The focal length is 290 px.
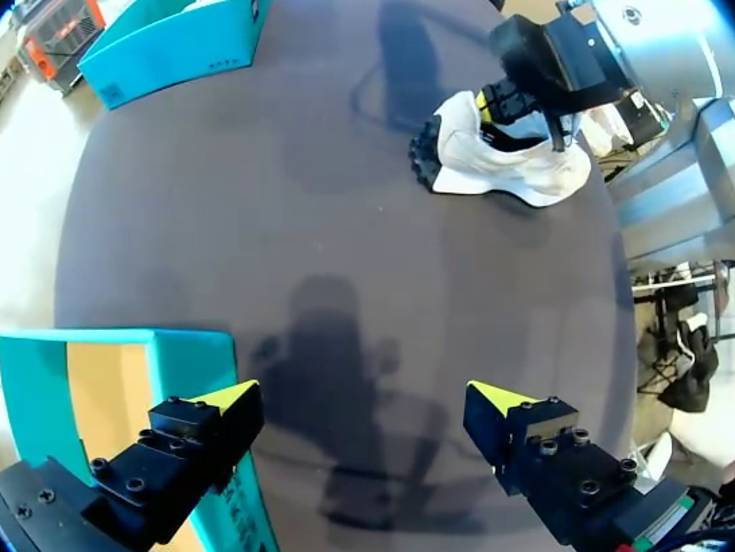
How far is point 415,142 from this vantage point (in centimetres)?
32.7

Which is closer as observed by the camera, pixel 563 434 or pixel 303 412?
pixel 563 434

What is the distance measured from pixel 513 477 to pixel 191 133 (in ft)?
1.49

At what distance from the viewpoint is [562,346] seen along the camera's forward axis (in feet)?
1.03

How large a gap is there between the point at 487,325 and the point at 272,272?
0.25 metres

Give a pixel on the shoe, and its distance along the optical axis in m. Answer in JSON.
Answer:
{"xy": [508, 156], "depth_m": 0.254}

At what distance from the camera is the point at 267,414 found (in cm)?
25.5

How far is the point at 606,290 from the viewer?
0.35m

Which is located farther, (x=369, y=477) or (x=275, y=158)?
(x=275, y=158)

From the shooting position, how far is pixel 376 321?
0.29 meters

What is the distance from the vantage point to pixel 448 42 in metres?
0.41

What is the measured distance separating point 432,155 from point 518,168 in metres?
0.10

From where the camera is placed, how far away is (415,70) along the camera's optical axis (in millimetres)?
373

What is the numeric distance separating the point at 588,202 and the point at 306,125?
471mm

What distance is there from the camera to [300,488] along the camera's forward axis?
0.793 ft

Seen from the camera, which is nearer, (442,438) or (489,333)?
(442,438)

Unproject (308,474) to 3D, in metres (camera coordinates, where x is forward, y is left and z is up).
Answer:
(0.247, 0.062, -0.212)

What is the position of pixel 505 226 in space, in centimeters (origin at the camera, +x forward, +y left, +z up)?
(33.3, -17.8, 6.3)
